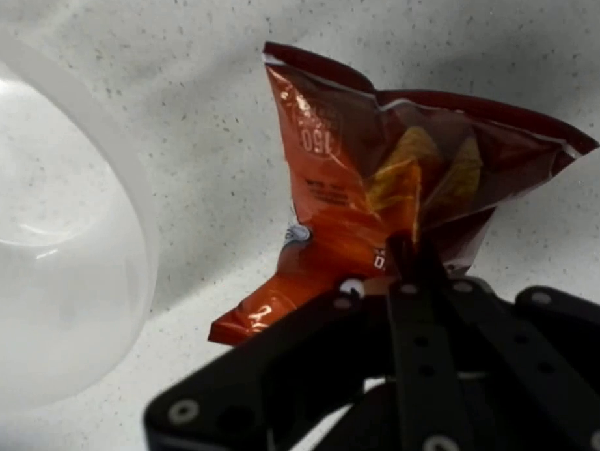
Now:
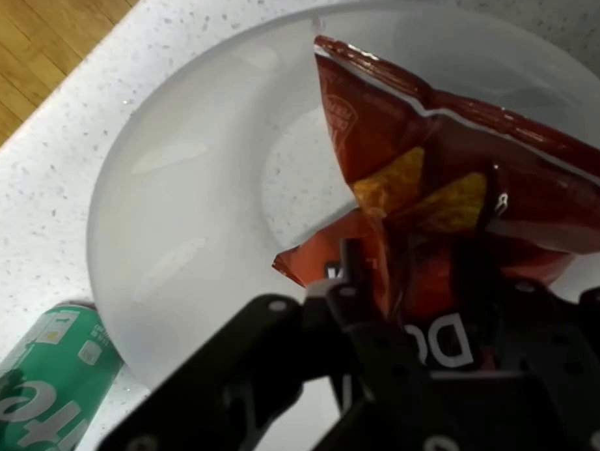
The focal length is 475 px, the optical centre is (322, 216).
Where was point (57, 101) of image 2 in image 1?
out of view
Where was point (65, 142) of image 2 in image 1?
out of view
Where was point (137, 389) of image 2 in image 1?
out of view
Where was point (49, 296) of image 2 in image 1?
out of view
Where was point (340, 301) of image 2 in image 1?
on the gripper
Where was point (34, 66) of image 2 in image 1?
out of view
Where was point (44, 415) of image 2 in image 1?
out of view
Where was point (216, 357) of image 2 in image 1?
on the gripper
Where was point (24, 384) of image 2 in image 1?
out of view
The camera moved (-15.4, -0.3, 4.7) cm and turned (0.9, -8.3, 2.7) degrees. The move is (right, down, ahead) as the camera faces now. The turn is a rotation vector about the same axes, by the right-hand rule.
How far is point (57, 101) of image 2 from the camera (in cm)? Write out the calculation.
In image 1: out of view, so can't triangulate
Depth ≈ 23.3 cm
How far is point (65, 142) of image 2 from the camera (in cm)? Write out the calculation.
In image 1: out of view, so can't triangulate
Depth ≈ 24.3 cm
